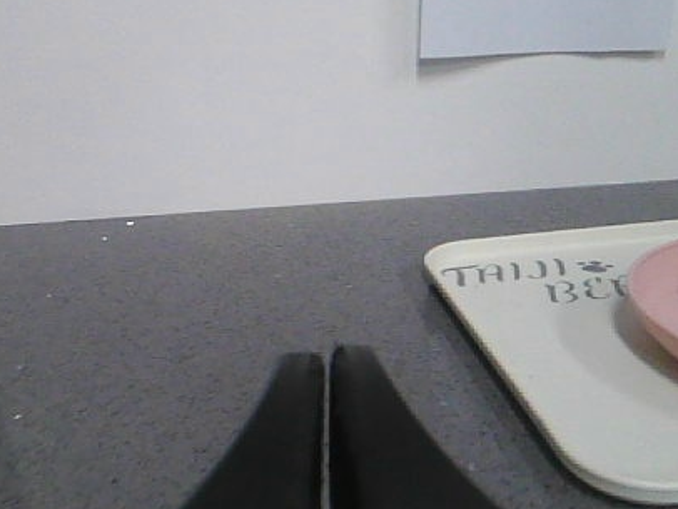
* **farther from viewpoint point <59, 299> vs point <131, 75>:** point <131, 75>
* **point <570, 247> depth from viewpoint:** 22.5 inches
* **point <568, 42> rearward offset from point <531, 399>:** 11.9 inches
